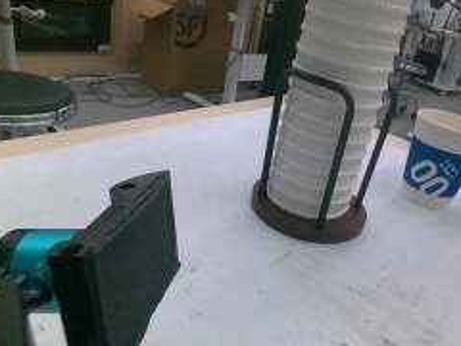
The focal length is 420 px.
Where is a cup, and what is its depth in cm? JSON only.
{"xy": [448, 141], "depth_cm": 41.4}
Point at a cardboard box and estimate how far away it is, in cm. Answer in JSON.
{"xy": [189, 25], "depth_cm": 241.0}
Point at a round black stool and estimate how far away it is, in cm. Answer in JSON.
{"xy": [12, 100], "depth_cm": 98.0}
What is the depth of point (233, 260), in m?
0.30
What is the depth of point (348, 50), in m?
0.29
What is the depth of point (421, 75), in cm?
437.4
